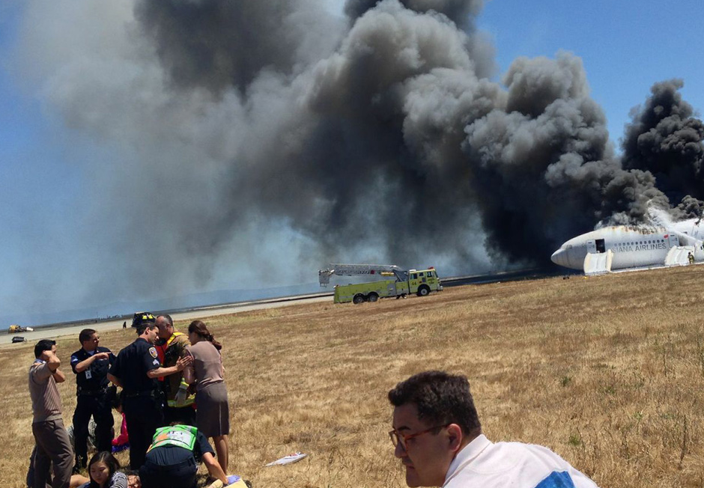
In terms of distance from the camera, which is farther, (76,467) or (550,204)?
(550,204)

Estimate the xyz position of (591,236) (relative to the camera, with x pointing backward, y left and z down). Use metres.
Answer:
(-50.84, -19.23, -0.57)

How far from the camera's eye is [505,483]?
201cm

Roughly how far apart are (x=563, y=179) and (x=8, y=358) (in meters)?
48.3

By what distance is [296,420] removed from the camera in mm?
10541

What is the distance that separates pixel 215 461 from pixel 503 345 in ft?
33.1

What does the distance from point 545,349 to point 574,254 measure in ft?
131

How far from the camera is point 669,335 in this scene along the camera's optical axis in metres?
13.4

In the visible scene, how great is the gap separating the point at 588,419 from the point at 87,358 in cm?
650

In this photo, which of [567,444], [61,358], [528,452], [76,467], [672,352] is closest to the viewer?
[528,452]

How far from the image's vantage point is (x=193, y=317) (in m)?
61.4

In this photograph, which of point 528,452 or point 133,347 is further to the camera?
point 133,347

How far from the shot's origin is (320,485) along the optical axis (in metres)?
7.01

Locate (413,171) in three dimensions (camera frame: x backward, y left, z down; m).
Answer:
(-77.19, -7.38, -8.68)

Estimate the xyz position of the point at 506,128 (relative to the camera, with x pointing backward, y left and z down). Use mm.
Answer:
(-64454, -15640, -11673)

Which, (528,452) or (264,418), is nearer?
(528,452)

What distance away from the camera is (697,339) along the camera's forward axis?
12.3 m

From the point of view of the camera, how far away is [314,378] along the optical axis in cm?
1467

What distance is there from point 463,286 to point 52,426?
5302 cm

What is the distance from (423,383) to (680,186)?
79787mm

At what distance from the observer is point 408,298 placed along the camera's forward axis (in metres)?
47.8

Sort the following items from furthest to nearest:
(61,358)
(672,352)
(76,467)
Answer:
(61,358) > (672,352) > (76,467)

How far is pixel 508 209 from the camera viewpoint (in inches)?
2846
